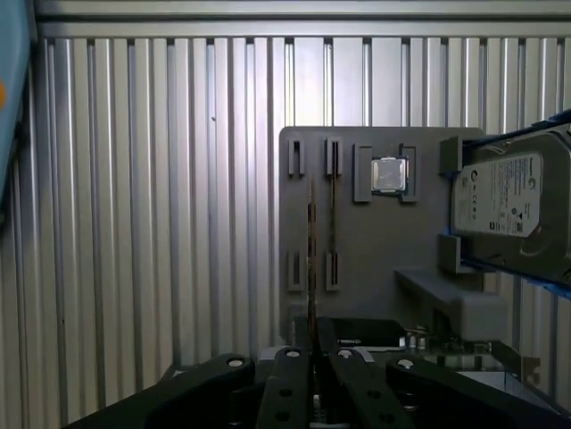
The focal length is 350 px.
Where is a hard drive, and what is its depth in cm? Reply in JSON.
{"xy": [509, 200], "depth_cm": 26.0}
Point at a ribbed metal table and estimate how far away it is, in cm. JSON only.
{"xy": [160, 224], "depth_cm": 35.5}
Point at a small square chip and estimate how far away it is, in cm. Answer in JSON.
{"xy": [388, 174], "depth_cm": 33.9}
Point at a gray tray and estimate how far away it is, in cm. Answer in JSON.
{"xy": [358, 296], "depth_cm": 35.2}
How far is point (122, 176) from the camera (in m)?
0.352
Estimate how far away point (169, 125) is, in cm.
35.1
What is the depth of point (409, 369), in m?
0.106
